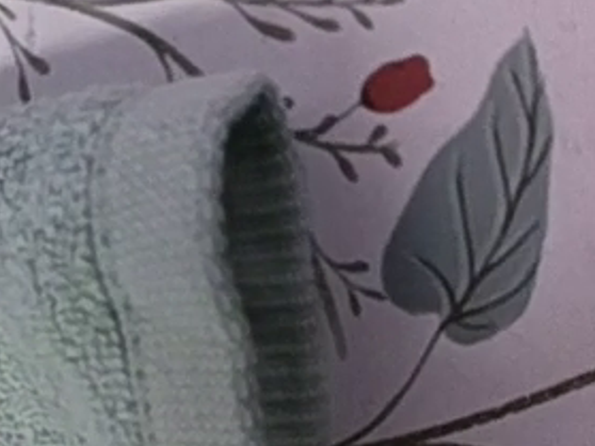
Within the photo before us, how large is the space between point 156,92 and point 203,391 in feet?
0.122

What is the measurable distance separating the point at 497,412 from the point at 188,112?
0.161 feet

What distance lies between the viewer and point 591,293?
2.87 inches

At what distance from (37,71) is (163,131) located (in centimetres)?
2.8

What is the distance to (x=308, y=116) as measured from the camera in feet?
0.275

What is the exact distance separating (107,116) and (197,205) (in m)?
0.019

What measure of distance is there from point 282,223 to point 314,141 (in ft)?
0.033

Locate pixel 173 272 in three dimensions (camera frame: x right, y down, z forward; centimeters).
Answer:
(-1.4, 0.6, 8.4)

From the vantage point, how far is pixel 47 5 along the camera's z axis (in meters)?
0.097

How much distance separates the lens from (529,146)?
75mm

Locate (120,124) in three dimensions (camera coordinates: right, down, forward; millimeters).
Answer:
(-22, -12, 89)

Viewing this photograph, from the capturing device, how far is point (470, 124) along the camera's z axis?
0.253 feet

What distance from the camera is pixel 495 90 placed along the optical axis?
0.248ft

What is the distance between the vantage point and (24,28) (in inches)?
3.88

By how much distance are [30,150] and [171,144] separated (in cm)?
2.4

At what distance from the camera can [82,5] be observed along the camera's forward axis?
9.5cm

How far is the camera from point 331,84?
0.083 metres

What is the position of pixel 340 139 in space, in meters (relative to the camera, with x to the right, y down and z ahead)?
(0.005, -0.009, 0.082)
